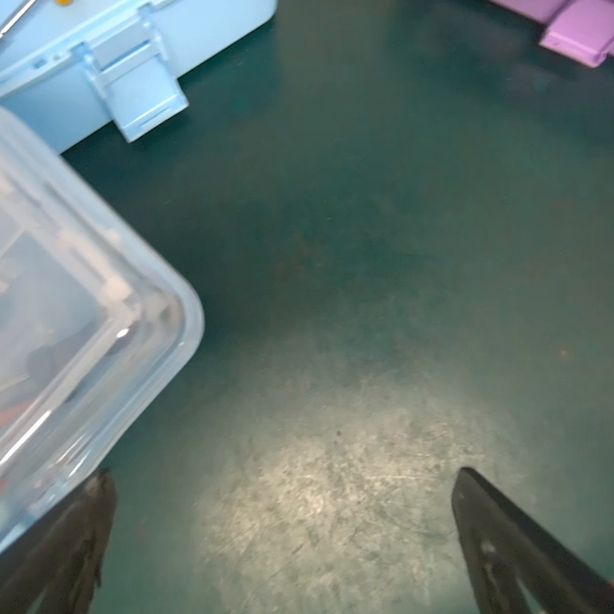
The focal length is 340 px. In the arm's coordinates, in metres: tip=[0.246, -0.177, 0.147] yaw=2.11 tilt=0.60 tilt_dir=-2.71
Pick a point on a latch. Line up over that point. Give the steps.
Latch: at (135, 84)
Spot straight below the gripper: (268, 407)
Offset right in the image ≈ -0.083 m
Offset up in the image ≈ 0.188 m
Image right, in the arm's axes = (cos(yaw), sin(yaw)) = (cos(2.11), sin(2.11)) = (-0.513, 0.858)
Image up, in the arm's axes = (-sin(yaw), cos(yaw)) = (-0.858, -0.513)
Move = offset right × image right + offset up × image up = -0.083 × (-0.513, 0.858) + 0.188 × (-0.858, -0.513) = (-0.119, -0.168) m
New position = tip + move = (0.246, -0.177) + (-0.119, -0.168) = (0.127, -0.345) m
Distance to move = √((-0.119)² + (-0.168)²) = 0.206 m
Lined up before the move (within 0.02 m)? 0.206 ≥ 0.02, so no
